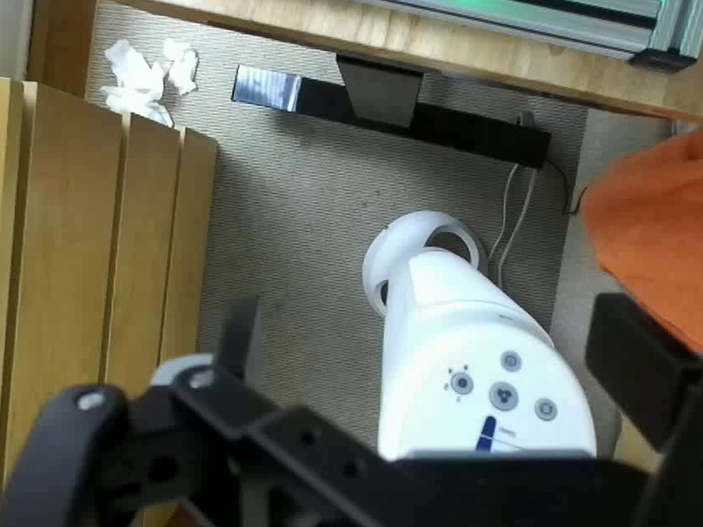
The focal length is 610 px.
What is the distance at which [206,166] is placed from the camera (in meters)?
1.222

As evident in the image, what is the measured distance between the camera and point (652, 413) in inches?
5.45

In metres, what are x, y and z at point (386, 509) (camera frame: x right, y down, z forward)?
(0.004, 0.030, 0.075)

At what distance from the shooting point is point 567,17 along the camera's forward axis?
485 millimetres

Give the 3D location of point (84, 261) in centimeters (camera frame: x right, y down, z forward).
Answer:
(-33.1, -0.3, 73.3)

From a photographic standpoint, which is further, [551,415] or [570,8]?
[570,8]

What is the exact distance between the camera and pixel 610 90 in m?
0.521

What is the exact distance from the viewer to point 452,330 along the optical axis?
0.377 metres

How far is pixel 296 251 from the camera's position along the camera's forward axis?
1313 millimetres

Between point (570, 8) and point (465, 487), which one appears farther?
point (570, 8)

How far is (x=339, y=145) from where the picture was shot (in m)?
1.289

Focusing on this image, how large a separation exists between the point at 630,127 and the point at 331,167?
1.947ft

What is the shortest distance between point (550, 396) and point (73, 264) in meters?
0.570

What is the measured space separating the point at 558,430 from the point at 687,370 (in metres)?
0.242

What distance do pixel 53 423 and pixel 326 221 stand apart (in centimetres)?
121.2

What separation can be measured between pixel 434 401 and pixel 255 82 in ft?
3.316

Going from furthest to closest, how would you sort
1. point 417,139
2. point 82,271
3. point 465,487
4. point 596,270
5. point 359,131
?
point 359,131 → point 417,139 → point 596,270 → point 82,271 → point 465,487

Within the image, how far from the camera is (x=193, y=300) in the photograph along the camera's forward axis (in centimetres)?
124.1

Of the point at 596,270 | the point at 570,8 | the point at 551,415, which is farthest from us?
the point at 596,270

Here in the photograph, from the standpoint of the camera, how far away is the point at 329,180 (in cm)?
129.8

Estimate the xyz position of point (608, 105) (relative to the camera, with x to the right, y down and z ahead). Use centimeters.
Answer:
(22.4, -13.9, 55.4)

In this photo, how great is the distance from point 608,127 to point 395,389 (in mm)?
746

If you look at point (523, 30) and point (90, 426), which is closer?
point (90, 426)
